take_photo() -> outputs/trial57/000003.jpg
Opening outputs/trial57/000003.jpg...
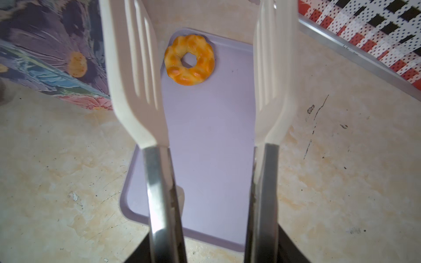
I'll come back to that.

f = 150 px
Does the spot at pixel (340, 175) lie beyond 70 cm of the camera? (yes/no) No.
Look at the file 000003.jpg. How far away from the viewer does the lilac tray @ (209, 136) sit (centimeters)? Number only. 30.0
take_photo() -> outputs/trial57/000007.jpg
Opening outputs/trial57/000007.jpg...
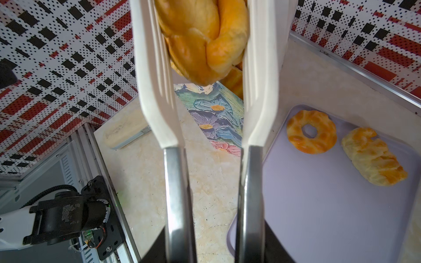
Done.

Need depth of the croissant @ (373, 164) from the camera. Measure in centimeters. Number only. 28.6
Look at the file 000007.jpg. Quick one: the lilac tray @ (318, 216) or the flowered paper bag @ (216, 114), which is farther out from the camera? lilac tray
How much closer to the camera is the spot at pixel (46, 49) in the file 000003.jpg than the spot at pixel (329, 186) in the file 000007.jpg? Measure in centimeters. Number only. 18.7
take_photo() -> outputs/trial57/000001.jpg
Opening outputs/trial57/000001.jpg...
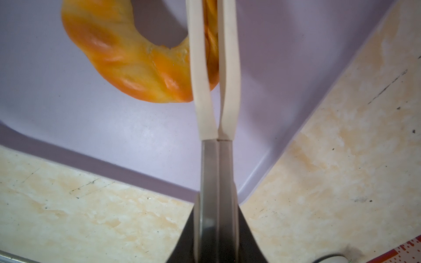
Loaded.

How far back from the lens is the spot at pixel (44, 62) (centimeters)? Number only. 11.4
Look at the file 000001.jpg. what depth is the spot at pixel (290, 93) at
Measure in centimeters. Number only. 14.1
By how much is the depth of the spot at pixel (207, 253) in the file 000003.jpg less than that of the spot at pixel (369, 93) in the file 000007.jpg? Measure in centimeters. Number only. 10.0
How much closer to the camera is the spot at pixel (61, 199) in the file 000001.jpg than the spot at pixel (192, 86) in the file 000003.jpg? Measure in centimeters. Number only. 14.0
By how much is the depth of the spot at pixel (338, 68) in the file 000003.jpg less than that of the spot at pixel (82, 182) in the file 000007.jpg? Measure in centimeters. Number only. 12.9
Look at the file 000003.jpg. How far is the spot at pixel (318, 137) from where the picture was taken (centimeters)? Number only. 30.7
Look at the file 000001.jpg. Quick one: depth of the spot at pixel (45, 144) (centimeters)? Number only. 14.0
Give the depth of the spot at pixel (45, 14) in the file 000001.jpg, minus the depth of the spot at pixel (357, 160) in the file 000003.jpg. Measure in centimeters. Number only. -19.8
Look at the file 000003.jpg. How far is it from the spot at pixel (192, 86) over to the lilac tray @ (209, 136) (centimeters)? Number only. 10.7
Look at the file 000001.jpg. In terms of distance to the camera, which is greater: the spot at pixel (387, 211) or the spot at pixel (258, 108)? spot at pixel (387, 211)
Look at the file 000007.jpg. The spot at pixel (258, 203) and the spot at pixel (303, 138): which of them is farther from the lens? spot at pixel (303, 138)
